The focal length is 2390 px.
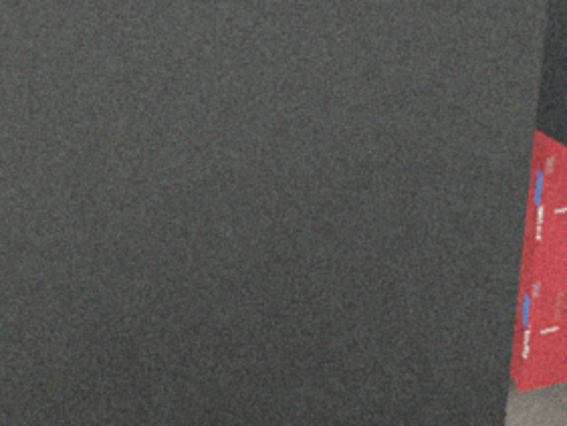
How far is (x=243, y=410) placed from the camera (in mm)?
553

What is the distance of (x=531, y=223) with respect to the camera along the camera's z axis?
70.9 cm

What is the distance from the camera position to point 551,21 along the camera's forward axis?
59.3 centimetres

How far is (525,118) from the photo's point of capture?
0.508 m

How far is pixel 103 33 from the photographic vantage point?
1.536ft
